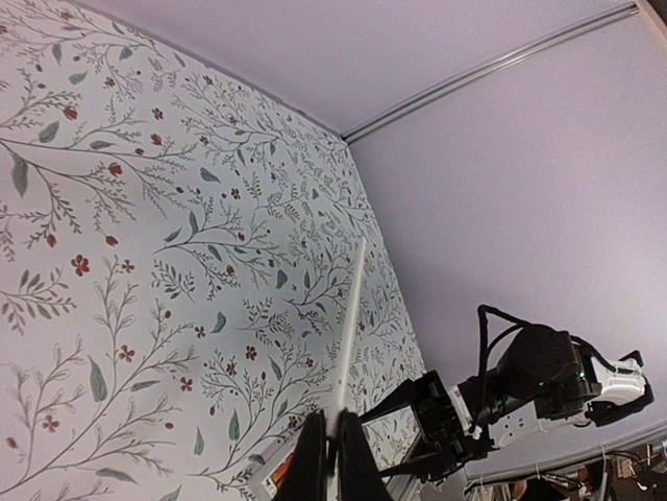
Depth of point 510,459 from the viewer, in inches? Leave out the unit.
29.1
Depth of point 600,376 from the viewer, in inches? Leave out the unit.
12.9
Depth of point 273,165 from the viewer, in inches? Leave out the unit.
21.6
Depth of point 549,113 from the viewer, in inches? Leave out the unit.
28.5
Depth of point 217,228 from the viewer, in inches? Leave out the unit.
15.4
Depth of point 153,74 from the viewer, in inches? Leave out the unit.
14.8
